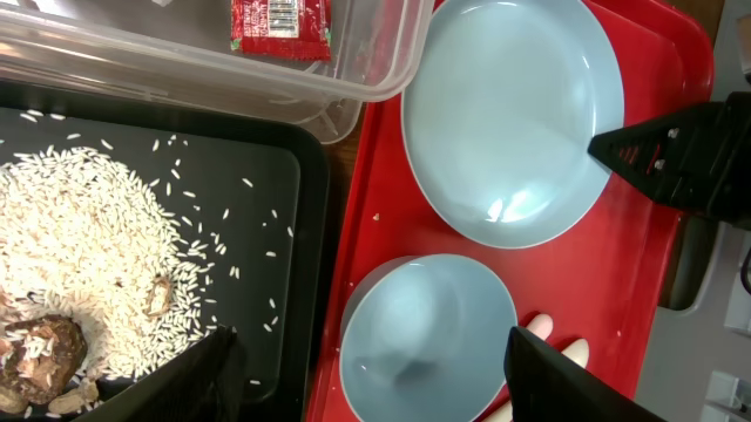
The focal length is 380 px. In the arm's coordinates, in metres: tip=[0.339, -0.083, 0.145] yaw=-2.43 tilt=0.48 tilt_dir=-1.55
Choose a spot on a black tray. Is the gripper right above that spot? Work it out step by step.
Black tray: pixel (270, 152)
Going straight down, the gripper lands at: (298, 244)
Gap right in the picture ≈ -0.015 m
Gap up in the picture ≈ 0.056 m
Picture right, in the arm's axes = (cos(yaw), sin(yaw)) = (cos(-2.43), sin(-2.43)) = (-0.757, -0.653)
Picture up, in the arm's axes = (-sin(yaw), cos(yaw)) = (0.653, -0.757)
Move = gap right × picture right + gap up × picture up = -0.015 × (-0.757, -0.653) + 0.056 × (0.653, -0.757) = (0.048, -0.033) m
Goal = tip + move = (0.339, -0.083) + (0.048, -0.033) = (0.387, -0.116) m
Length of the move = √(0.048² + (-0.033)²) = 0.058 m
Lined up (within 0.02 m)? 0.058 ≥ 0.02, so no
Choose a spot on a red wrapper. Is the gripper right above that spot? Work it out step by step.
Red wrapper: pixel (279, 27)
Going straight down, the gripper lands at: (298, 244)
Gap right in the picture ≈ -0.011 m
Gap up in the picture ≈ 0.125 m
Picture right, in the arm's axes = (cos(yaw), sin(yaw)) = (cos(-2.43), sin(-2.43)) = (-0.757, -0.653)
Picture up, in the arm's axes = (-sin(yaw), cos(yaw)) = (0.653, -0.757)
Move = gap right × picture right + gap up × picture up = -0.011 × (-0.757, -0.653) + 0.125 × (0.653, -0.757) = (0.090, -0.087) m
Goal = tip + move = (0.339, -0.083) + (0.090, -0.087) = (0.429, -0.170) m
Length of the move = √(0.090² + (-0.087)²) = 0.125 m
Lined up (within 0.02 m)? 0.125 ≥ 0.02, so no
